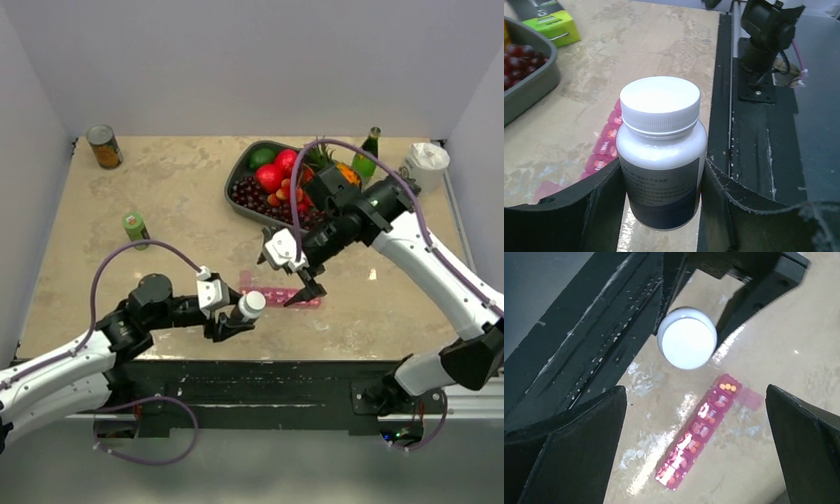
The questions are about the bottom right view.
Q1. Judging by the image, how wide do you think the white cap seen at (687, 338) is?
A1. 1.9 inches

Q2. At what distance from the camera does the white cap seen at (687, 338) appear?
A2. 6.8 inches

